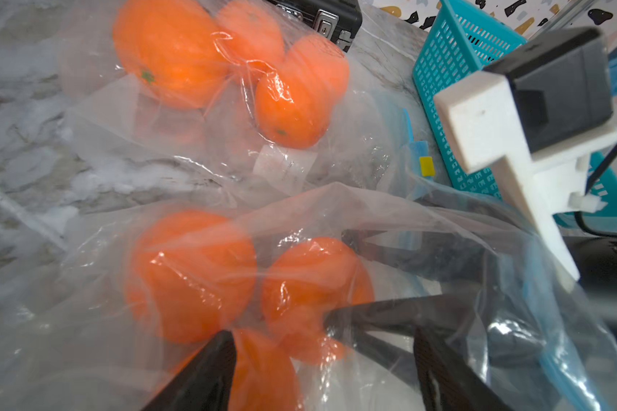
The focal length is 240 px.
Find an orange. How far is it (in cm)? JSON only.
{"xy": [163, 31], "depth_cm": 15.7}
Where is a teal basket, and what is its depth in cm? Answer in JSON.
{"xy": [458, 40], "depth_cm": 31.7}
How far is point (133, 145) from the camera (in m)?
0.190
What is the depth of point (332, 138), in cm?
28.5
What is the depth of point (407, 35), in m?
0.486
